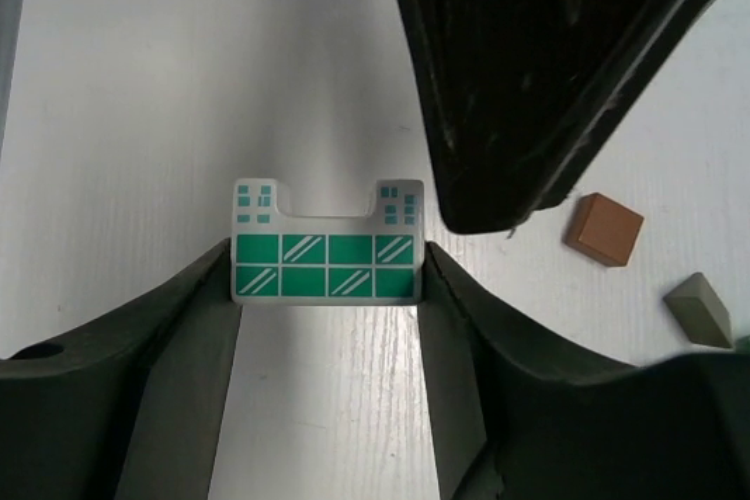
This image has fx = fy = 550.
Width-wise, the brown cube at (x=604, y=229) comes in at 3.2 cm.
